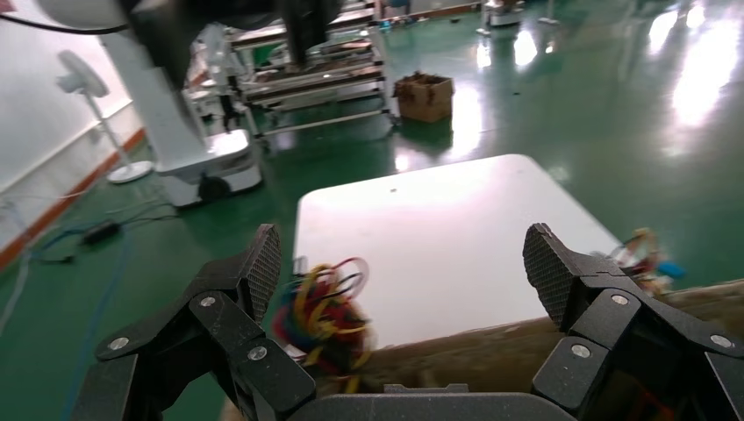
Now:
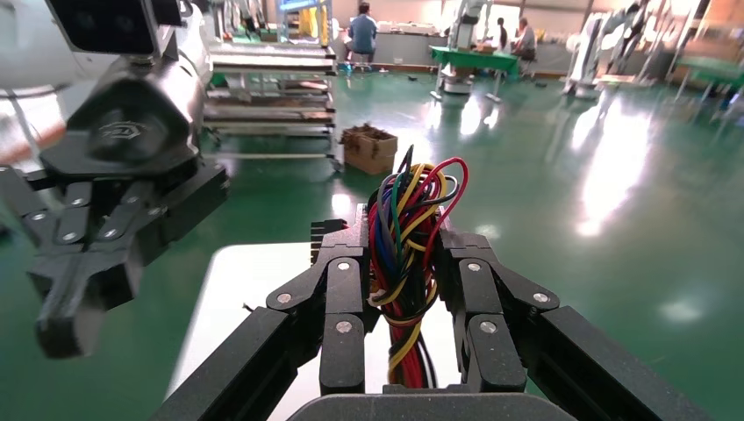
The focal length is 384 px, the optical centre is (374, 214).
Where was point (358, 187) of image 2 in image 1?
[419, 137]
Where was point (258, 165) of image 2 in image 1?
[316, 133]
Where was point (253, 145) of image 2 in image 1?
[307, 116]
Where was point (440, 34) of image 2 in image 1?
out of view
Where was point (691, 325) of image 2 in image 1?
out of view
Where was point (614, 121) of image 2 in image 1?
[700, 13]
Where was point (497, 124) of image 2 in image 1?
[556, 49]
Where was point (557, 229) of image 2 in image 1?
[645, 144]
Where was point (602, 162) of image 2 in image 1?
[691, 64]
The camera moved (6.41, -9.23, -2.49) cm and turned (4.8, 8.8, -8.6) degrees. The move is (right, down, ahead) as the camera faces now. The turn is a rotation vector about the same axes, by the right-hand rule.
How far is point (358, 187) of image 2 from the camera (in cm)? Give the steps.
Same point in image 1: (419, 137)
Lens distortion: small
Without the rotation = (419, 137) rotated by (-4.8, -8.8, 8.6) degrees = (368, 173)
Shift in y = 173 - 187 = -14 px
Pixels from centre = 173 - 214 = -41 px
Depth = (focal length * move down - pixels from centre * move ahead) / shift = (384 * (-9.23) - (-41) * (-2.49)) / (-14) = (-3544.32 - 102.09) / (-14) = -3646.41 / (-14) = 260.5 cm
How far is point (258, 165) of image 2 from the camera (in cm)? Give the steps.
Same point in image 1: (316, 133)
Lens distortion: small
Without the rotation = (316, 133) rotated by (-4.8, -8.8, 8.6) degrees = (266, 152)
Shift in y = 152 - 165 = -13 px
Pixels from centre = 152 - 214 = -62 px
Depth = (focal length * move down - pixels from centre * move ahead) / shift = (384 * (-9.23) - (-62) * (-2.49)) / (-13) = (-3544.32 - 154.38) / (-13) = -3698.7 / (-13) = 284.5 cm
